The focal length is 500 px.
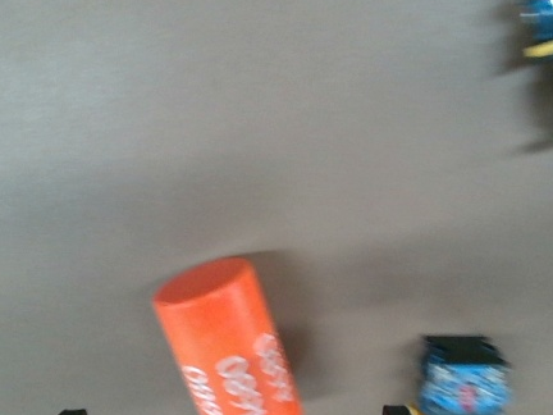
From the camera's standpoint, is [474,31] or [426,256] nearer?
[474,31]

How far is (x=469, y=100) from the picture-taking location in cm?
21.4

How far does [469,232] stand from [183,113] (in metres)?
0.14

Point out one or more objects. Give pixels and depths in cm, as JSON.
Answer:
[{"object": "orange cylinder", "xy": [228, 358], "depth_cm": 20.8}]

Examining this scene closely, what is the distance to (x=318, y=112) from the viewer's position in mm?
219

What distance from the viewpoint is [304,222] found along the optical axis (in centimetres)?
23.2

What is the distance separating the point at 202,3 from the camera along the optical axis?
0.688ft

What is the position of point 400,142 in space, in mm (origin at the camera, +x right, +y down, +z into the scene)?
(54, -28, 220)

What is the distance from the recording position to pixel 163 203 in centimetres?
23.2

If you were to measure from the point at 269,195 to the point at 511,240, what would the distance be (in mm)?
114

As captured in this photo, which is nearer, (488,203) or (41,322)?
(488,203)

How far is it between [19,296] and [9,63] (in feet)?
0.37

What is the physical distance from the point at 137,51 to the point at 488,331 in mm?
209

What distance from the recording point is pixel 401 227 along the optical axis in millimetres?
230

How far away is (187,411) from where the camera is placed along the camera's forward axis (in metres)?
0.26

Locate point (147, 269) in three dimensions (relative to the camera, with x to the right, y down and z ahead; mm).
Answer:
(-63, 31, 241)

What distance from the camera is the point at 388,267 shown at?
0.23 metres

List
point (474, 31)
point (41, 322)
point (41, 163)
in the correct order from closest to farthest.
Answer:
point (474, 31) → point (41, 163) → point (41, 322)
